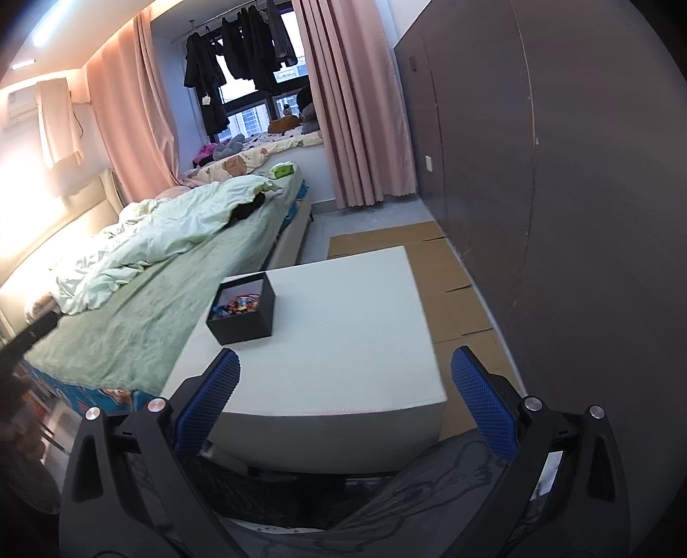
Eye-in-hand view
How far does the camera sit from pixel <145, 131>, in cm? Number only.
151.4
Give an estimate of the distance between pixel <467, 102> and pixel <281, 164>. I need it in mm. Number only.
1134
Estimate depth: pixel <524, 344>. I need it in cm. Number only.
64.2
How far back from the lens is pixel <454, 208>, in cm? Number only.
116.3
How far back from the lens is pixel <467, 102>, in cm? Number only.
69.6
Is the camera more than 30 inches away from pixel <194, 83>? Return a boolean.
true
